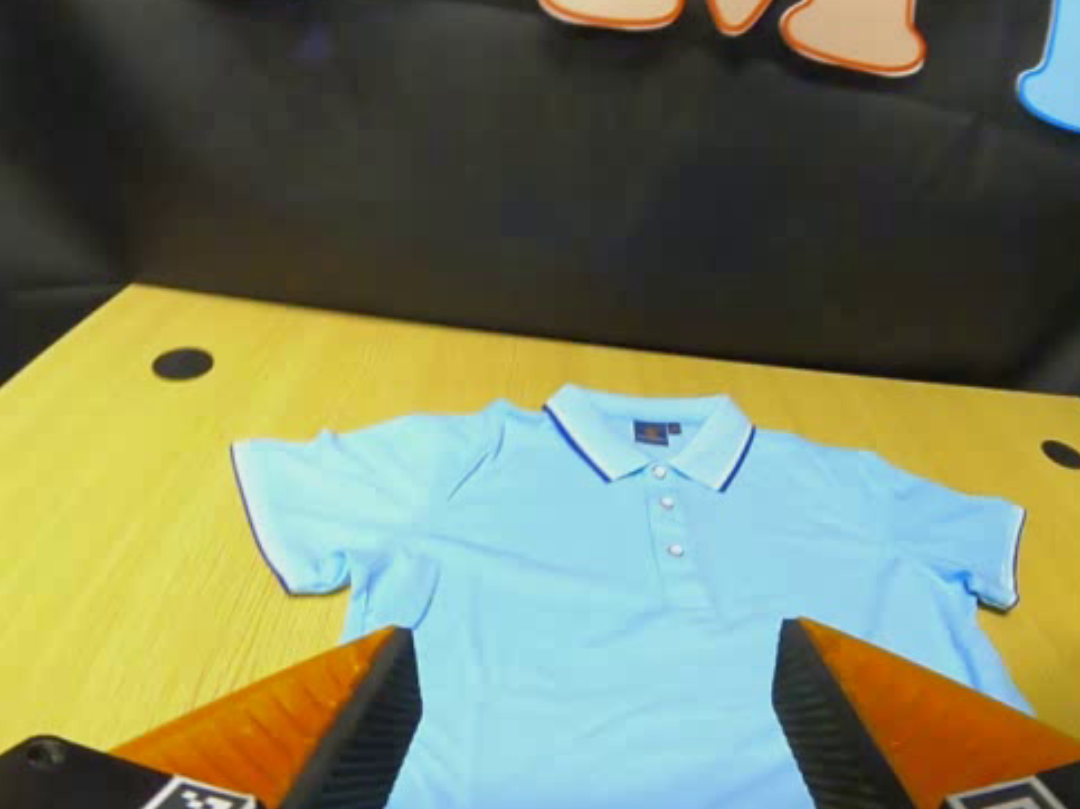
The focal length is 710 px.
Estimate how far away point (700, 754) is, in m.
0.282
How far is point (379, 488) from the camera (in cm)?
43.5
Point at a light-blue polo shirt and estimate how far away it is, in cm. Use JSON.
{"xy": [593, 597], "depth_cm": 37.9}
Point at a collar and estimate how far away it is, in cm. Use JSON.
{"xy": [593, 419], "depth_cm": 54.5}
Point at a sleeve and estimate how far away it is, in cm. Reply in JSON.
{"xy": [345, 490], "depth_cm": 42.4}
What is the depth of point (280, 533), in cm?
37.2
